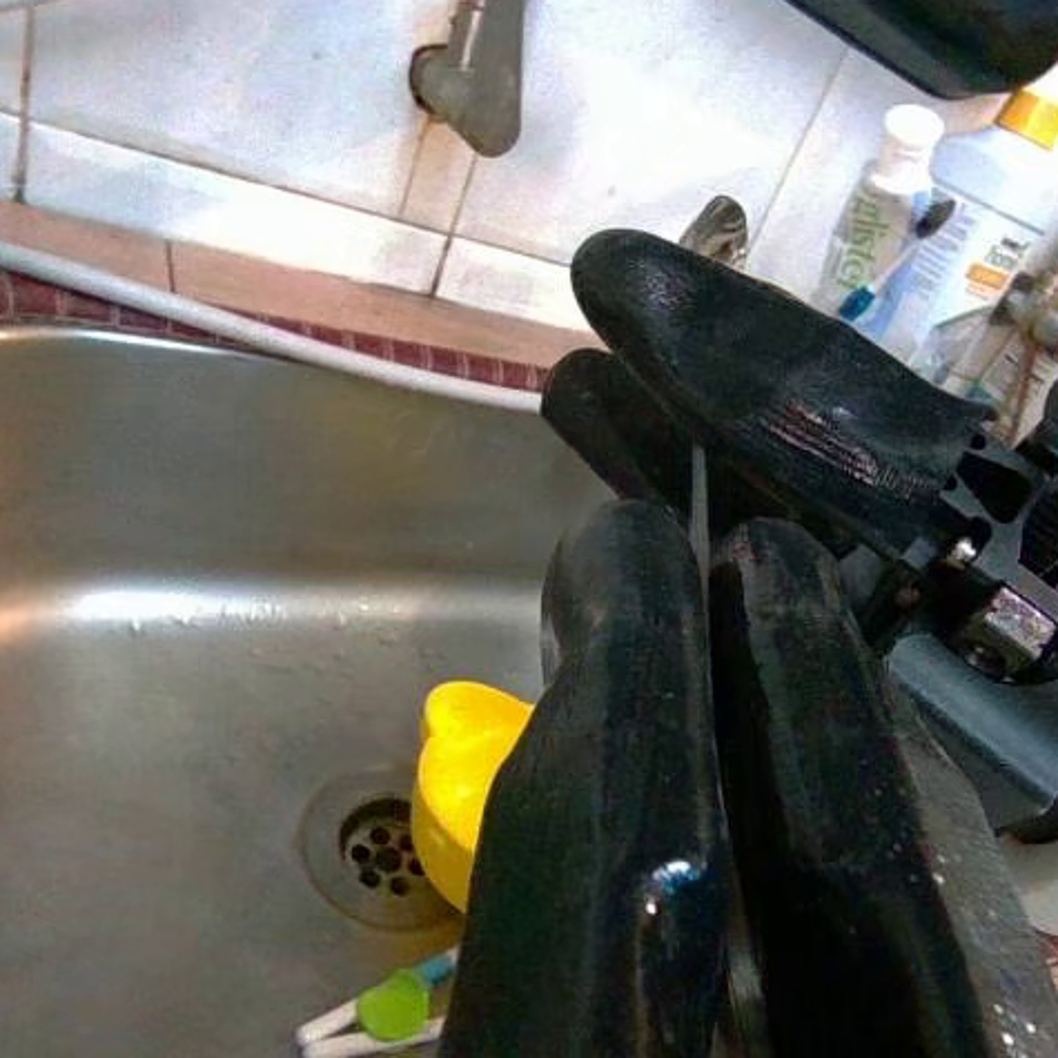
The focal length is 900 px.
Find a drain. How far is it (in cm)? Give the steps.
Location: (355, 834)
Endpoints: (336, 781), (397, 929)
Size in pixels = √((397 - 336)² + (929 - 781)²) = 160 px
Actual size ≈ 7.2 cm
Distance = focal length · actual size / size in pixels = 900 · 7.2 / 160 = 40.5 cm
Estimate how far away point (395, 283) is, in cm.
47.5
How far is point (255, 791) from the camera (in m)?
0.387
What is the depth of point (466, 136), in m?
0.383
